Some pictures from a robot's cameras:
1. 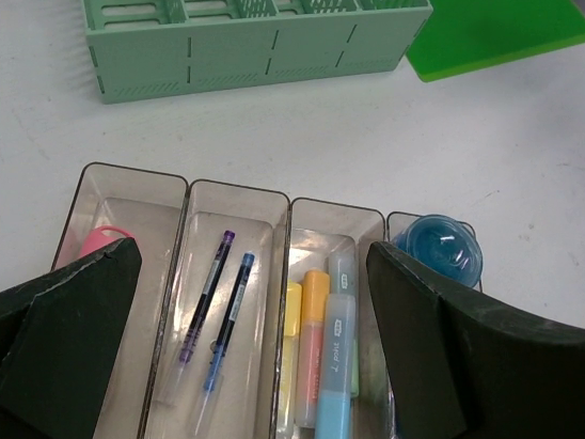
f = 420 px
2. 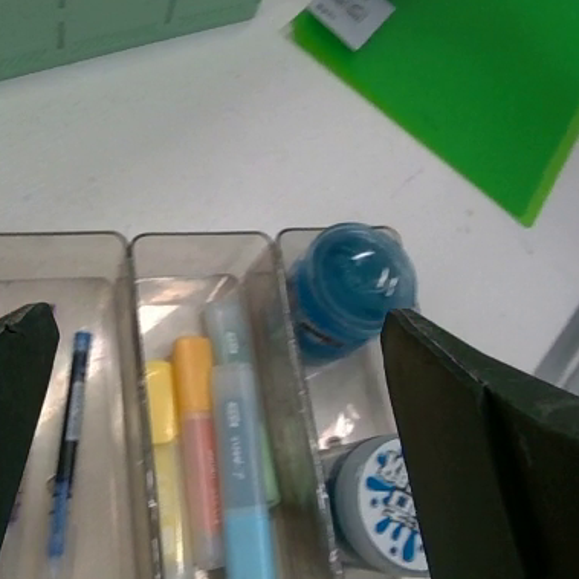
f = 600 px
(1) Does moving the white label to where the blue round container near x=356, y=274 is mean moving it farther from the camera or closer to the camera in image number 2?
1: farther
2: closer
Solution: 2
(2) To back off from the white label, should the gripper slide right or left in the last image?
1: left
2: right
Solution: 1
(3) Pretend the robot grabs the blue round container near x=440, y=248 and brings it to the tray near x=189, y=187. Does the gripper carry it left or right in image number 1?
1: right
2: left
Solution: 2
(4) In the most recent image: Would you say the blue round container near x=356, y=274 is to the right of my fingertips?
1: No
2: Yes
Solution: 2
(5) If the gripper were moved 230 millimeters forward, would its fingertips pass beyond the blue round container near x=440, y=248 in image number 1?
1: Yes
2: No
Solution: 1
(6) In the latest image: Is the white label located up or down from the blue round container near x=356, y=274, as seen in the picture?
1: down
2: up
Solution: 2
